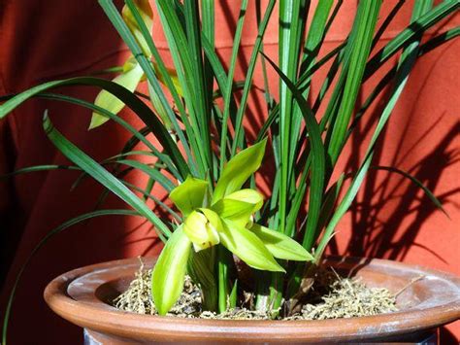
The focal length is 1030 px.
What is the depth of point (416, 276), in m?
0.44
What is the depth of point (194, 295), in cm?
44.4
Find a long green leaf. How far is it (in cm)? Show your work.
Position in the image: (101, 175)
Edges: (43, 124), (170, 233)
Size in pixels = √((170 - 43)² + (233 - 124)²) = 167 px
Real size ≈ 6.6 cm
Depth = focal length · real size / size in pixels = 1030 · 6.6 / 167 = 40.7 cm
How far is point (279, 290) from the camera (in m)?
0.42
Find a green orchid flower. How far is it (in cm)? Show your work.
Position in the image: (220, 227)
Edges: (152, 288), (265, 144)
Size in pixels = √((265 - 152)² + (288 - 144)²) = 183 px
Real size ≈ 6.7 cm
Depth = focal length · real size / size in pixels = 1030 · 6.7 / 183 = 37.7 cm
